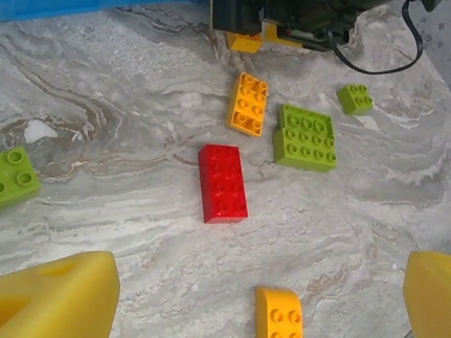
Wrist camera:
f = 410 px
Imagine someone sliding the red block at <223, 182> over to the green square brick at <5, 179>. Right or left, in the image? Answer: left
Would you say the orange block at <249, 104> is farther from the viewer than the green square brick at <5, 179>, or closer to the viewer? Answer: farther
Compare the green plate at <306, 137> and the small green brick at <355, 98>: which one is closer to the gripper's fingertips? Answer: green plate
